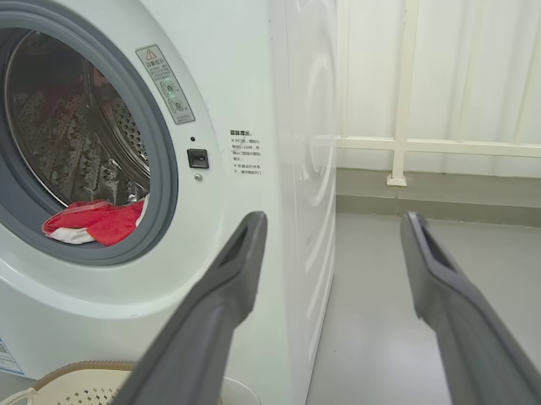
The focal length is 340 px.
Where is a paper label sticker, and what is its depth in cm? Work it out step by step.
Pixel: (149, 54)
Edges: (145, 47), (188, 122)
Size in pixels = sqrt((188 - 145)^2 + (122 - 47)^2) = 86 px
True size ≈ 8.0 cm
Distance from the camera = focal length * true size / size in pixels = 340 * 8.0 / 86 = 31.6 cm
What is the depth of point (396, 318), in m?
0.718
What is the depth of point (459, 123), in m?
1.095
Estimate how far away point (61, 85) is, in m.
0.614
